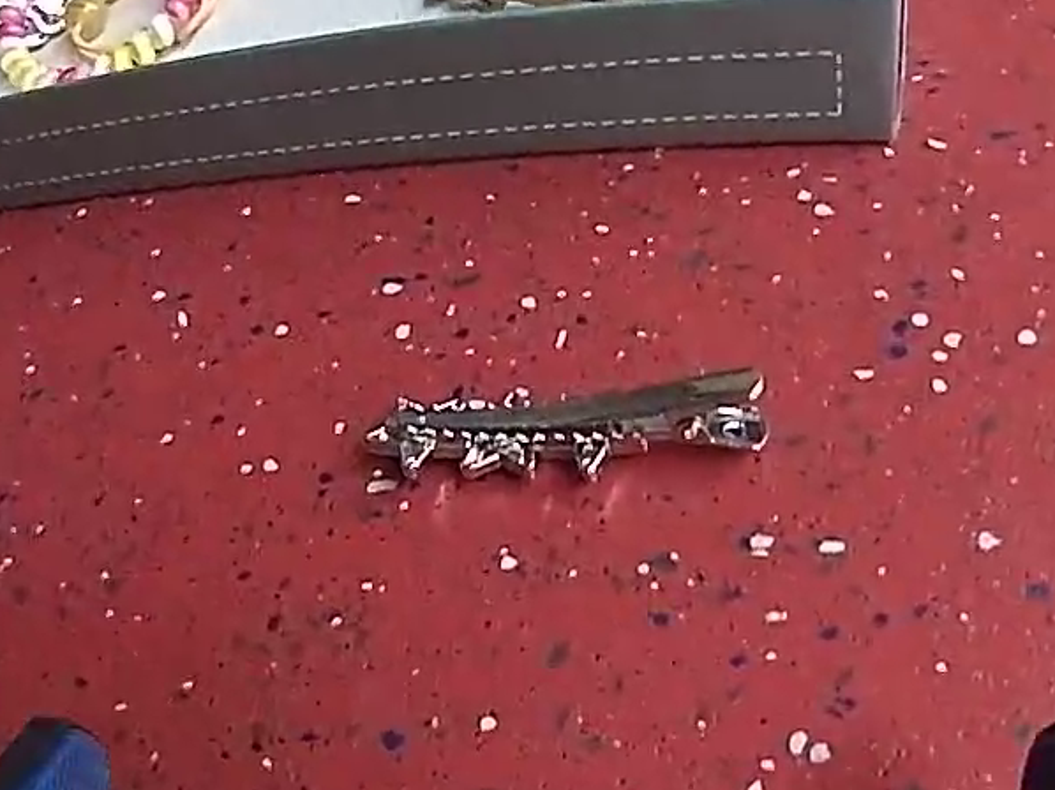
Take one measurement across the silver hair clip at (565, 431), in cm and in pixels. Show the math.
Actual size: about 6.4 cm
Edges: (368, 451), (762, 413)
Apparent size = sqrt((762 - 368)^2 + (451 - 413)^2) = 396 px
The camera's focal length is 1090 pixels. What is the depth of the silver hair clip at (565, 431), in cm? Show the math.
Depth = focal length * actual size / apparent size = 1090 * 6.4 / 396 = 17.6 cm
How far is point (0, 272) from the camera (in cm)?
23.5
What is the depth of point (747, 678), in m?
0.146
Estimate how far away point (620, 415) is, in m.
0.169
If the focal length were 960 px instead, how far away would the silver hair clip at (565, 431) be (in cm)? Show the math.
Depth = focal length * actual size / apparent size = 960 * 6.4 / 396 = 15.5 cm
